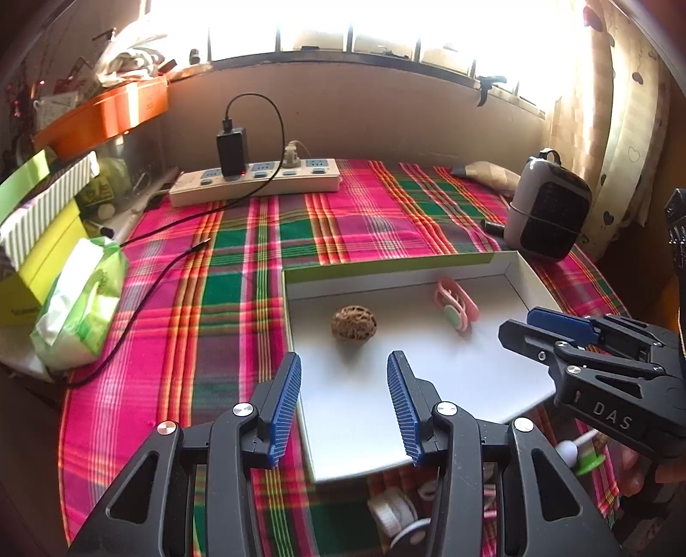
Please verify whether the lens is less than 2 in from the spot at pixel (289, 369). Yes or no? No.
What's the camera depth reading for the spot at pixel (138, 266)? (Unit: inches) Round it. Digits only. 9
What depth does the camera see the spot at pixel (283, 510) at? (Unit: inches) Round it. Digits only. 5
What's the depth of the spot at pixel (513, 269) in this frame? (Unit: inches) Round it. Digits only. 10
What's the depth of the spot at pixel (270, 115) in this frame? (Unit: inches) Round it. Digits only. 17
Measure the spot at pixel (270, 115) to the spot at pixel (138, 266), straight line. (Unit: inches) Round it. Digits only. 15
